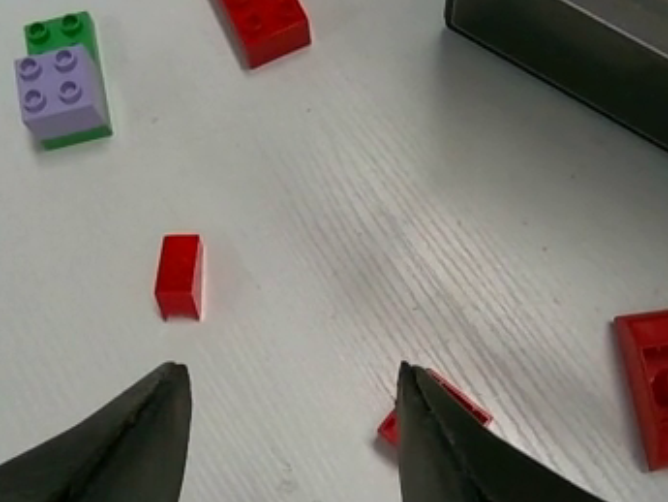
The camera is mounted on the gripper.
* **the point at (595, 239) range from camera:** 33.0 cm
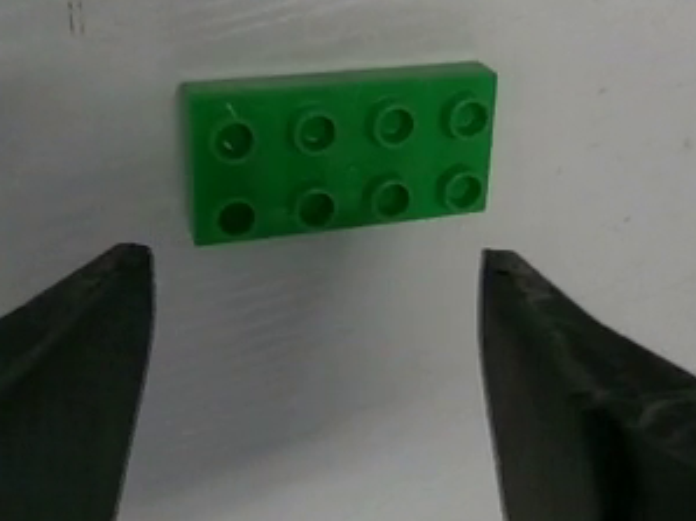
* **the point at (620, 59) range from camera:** 20.3 cm
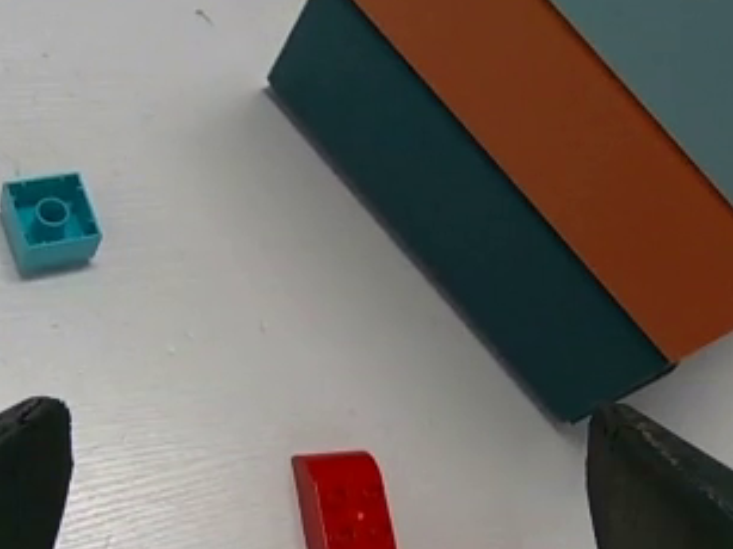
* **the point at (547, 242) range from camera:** 39.8 cm
